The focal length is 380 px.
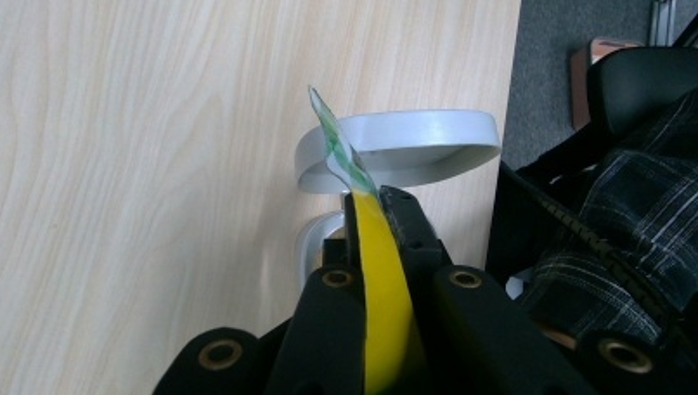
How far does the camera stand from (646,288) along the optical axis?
225mm

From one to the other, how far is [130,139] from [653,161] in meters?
0.374

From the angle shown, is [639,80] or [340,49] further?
[639,80]

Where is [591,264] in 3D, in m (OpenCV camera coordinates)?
(0.157, 0.043, 0.244)

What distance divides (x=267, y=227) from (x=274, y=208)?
0.015m

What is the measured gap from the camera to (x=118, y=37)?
0.882ft

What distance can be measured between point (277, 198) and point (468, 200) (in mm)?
156

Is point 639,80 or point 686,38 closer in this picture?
point 639,80

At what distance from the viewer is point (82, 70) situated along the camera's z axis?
0.262 metres

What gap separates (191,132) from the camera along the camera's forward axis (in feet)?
0.897

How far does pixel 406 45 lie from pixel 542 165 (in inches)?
13.52

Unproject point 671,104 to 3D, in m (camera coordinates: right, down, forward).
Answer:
(0.263, -0.076, 0.307)

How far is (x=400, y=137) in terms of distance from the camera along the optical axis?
108 mm

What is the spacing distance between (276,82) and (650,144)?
0.955ft

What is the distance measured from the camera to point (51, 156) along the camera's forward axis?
25.4 cm

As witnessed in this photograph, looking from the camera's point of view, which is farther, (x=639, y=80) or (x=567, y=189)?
(x=567, y=189)

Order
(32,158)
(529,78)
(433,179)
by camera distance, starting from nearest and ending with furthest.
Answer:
(433,179), (32,158), (529,78)

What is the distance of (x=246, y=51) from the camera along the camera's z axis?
28.7 centimetres

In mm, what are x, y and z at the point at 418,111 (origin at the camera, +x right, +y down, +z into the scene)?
(20, -25, 109)

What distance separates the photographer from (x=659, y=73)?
1.099 feet

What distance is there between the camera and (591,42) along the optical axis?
1.095 meters

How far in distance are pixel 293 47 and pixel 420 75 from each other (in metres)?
0.107

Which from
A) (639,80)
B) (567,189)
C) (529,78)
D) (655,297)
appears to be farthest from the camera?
(529,78)
